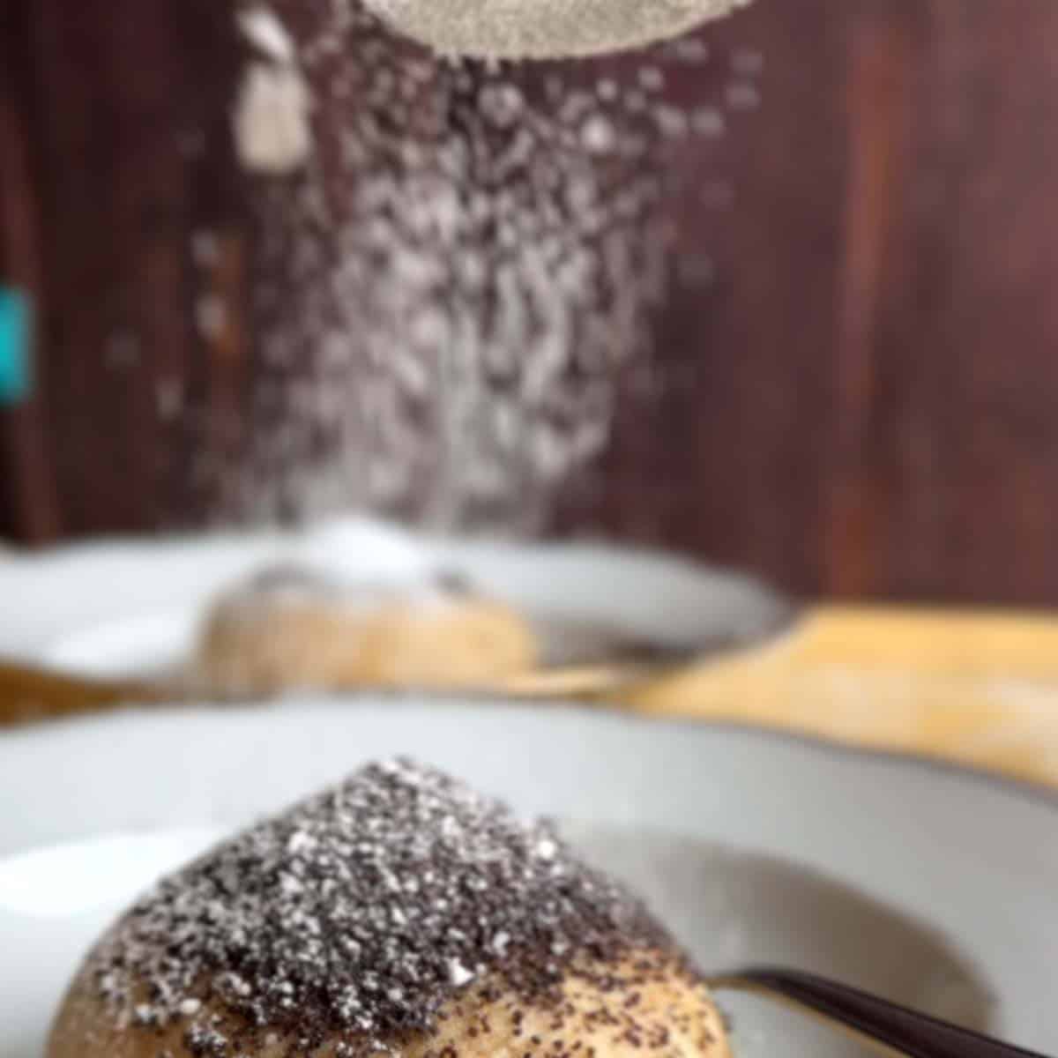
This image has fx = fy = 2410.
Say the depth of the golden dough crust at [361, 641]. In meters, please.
0.754m.

